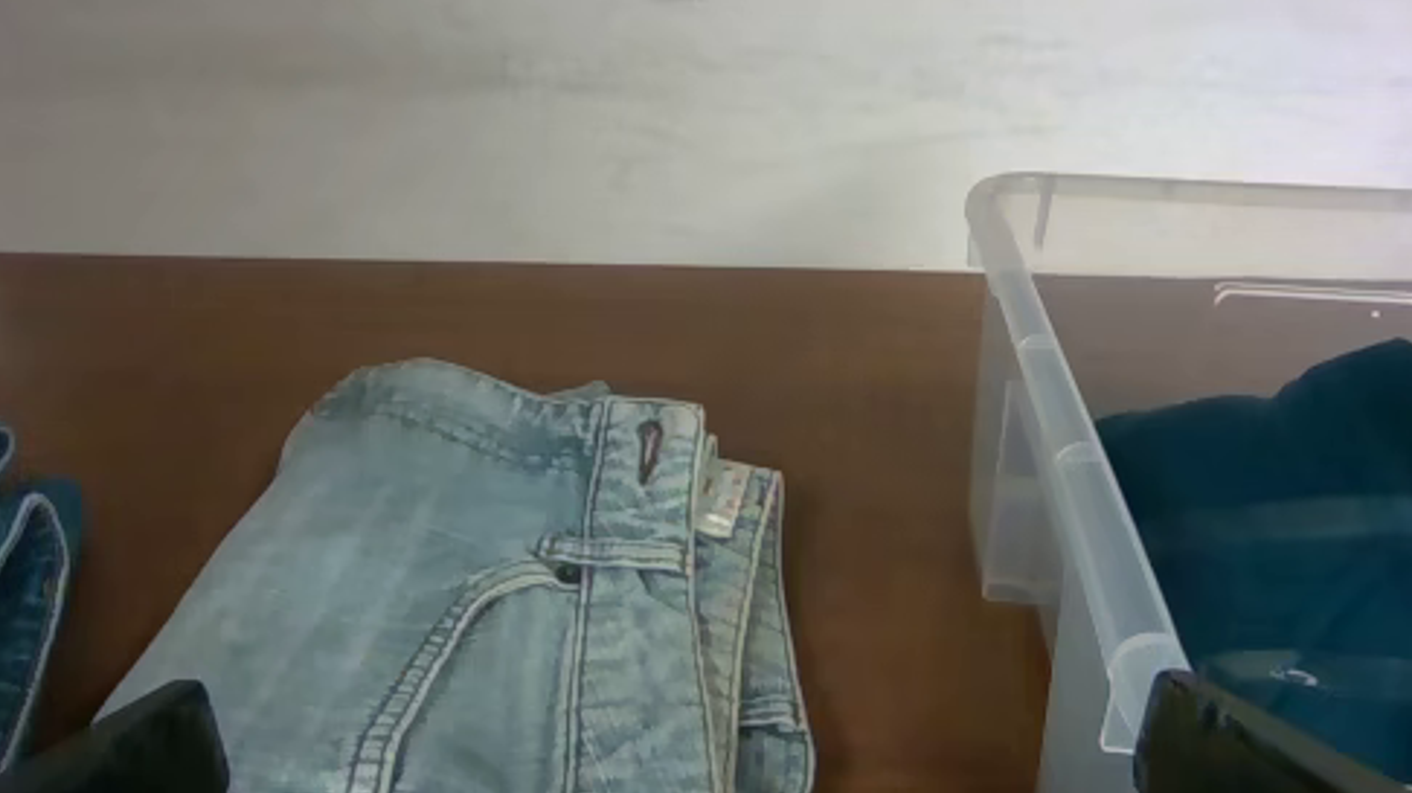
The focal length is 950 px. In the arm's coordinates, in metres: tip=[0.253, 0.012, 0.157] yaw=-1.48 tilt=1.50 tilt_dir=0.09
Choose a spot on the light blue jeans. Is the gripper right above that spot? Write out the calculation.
Light blue jeans: pixel (469, 628)
Spot straight below the gripper: below the picture
Error right in the picture ≈ -0.067 m
Error up in the picture ≈ 0.155 m
Picture right, in the arm's axes = (cos(yaw), sin(yaw)) = (cos(-1.48), sin(-1.48)) = (0.091, -0.996)
Picture up, in the arm's axes = (-sin(yaw), cos(yaw)) = (0.996, 0.091)
Move = error right * picture right + error up * picture up = -0.067 * (0.091, -0.996) + 0.155 * (0.996, 0.091) = (0.148, 0.081) m
Goal = tip + move = (0.253, 0.012) + (0.148, 0.081) = (0.401, 0.093) m
Length of the move = sqrt(0.148^2 + 0.081^2) = 0.169 m
Lined up (within 0.02 m)? 0.169 >= 0.02, so no
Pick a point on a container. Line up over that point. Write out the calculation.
Container: pixel (1181, 289)
Spot straight below the gripper: below the picture
Error right in the picture ≈ 0.190 m
Error up in the picture ≈ 0.266 m
Picture right, in the arm's axes = (cos(yaw), sin(yaw)) = (cos(-1.48), sin(-1.48)) = (0.091, -0.996)
Picture up, in the arm's axes = (-sin(yaw), cos(yaw)) = (0.996, 0.091)
Move = error right * picture right + error up * picture up = 0.190 * (0.091, -0.996) + 0.266 * (0.996, 0.091) = (0.282, -0.165) m
Goal = tip + move = (0.253, 0.012) + (0.282, -0.165) = (0.535, -0.153) m
Length of the move = sqrt(0.282^2 + (-0.165)^2) = 0.327 m
Lined up before the move (within 0.02 m)? 0.327 >= 0.02, so no
